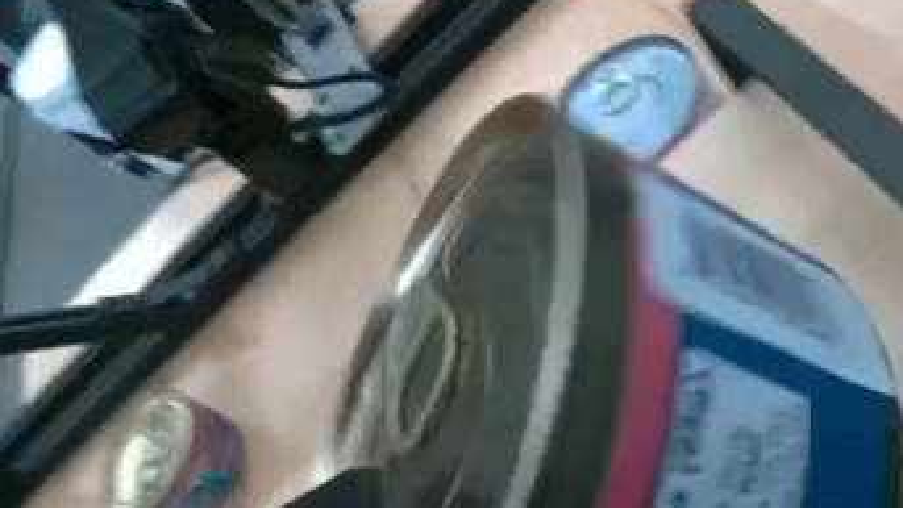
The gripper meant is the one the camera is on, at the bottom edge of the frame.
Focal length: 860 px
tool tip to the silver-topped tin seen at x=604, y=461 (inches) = 1.3
